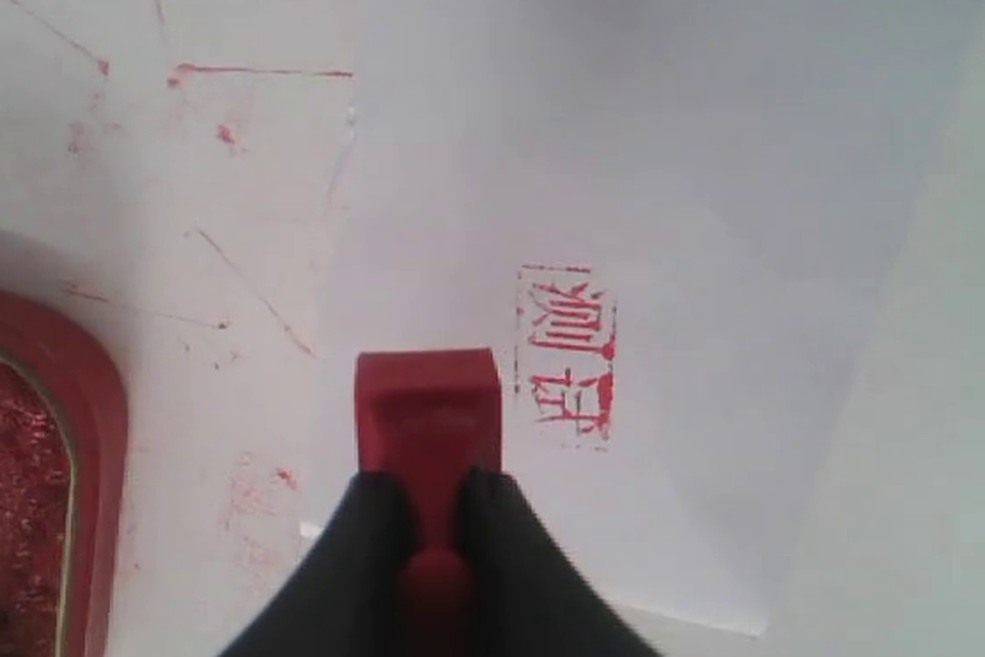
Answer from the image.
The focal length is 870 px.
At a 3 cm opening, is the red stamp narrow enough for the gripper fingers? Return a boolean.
True

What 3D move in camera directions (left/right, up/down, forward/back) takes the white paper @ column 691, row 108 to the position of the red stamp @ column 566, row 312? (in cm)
1.8 cm to the left, 3.5 cm down, 1.9 cm forward.

